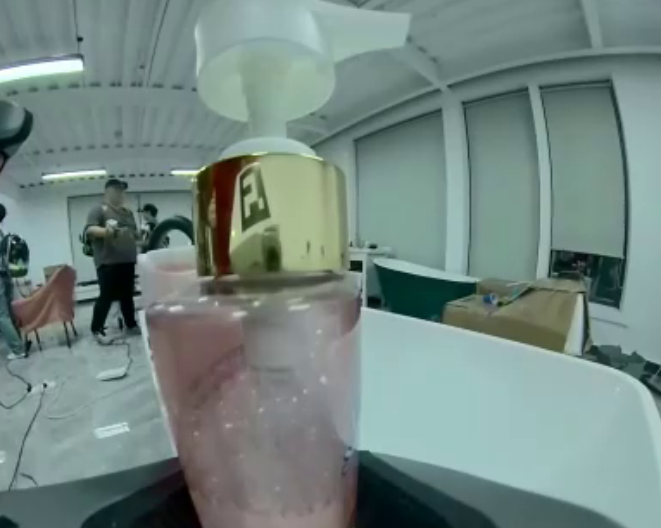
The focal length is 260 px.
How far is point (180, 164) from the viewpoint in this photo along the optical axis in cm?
464.3

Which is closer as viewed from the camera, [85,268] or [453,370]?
[453,370]

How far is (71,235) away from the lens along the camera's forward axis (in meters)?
4.362

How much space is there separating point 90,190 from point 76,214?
2.105ft

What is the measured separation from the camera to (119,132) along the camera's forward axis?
11.119ft

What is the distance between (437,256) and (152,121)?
461.4cm

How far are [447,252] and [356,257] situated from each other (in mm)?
1184

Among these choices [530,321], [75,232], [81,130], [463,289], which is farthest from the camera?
[75,232]

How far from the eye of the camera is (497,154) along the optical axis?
280.4 centimetres

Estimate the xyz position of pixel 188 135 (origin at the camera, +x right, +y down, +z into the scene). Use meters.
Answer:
(-2.393, -2.398, 4.163)

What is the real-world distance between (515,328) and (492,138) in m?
2.514

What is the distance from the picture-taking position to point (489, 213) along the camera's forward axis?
2928 mm

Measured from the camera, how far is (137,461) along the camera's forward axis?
0.694 m

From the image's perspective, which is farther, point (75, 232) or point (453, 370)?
point (75, 232)

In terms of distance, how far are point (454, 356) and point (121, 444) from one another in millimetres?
1395

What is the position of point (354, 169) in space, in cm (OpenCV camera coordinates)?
(41.6, -157.2, 442.5)

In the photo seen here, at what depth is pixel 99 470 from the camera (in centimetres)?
59.7

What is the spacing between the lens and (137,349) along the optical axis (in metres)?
1.861

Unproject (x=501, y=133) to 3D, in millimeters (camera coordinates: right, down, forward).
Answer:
(1944, -1543, 2742)

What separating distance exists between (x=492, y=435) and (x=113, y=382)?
2066mm

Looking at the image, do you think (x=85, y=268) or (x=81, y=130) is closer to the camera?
(x=81, y=130)

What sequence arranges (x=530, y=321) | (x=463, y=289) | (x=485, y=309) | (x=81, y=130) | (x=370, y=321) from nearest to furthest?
(x=370, y=321), (x=530, y=321), (x=485, y=309), (x=463, y=289), (x=81, y=130)

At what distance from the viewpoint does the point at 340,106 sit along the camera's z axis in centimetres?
388.4
